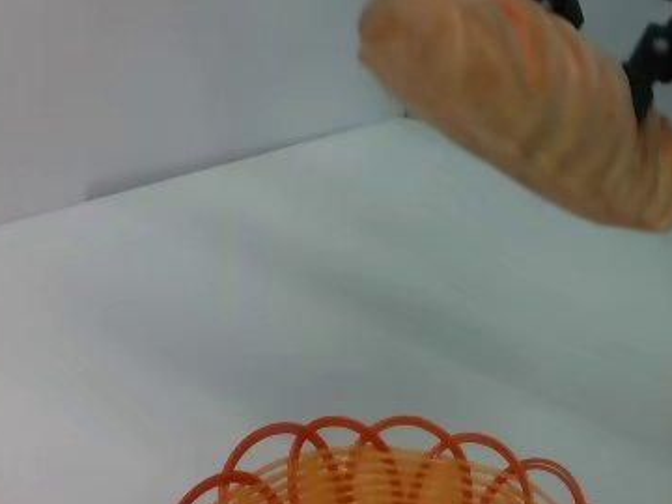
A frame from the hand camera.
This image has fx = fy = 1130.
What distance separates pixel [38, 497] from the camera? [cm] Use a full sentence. The distance from the camera to pixel [38, 497] is 39.8 centimetres.
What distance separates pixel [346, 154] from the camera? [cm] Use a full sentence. The distance from the camera to pixel [346, 154] is 84.2 centimetres.
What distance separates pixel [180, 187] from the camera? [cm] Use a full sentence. The distance from the camera to pixel [180, 187] is 70.3 centimetres.
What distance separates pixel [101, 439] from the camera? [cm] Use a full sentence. The distance from the camera to pixel [101, 439] is 43.8 centimetres.
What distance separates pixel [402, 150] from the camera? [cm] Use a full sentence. The distance from the camera to pixel [402, 150] is 88.3 centimetres.
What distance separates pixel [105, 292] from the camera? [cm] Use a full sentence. The distance from the camera to pixel [105, 292] is 55.2 centimetres.
